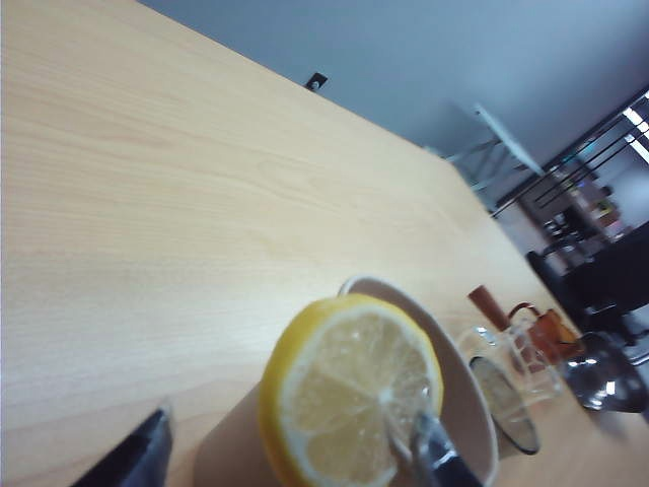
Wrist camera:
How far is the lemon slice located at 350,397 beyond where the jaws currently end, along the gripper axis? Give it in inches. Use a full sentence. In the gripper's forward direction, the gap from the tips to the lemon slice located at 350,397 measures 0.6 inches.
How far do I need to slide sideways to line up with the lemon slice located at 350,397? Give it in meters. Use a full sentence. The side-to-side move that centers the gripper on the lemon slice located at 350,397 is 0.013 meters right.
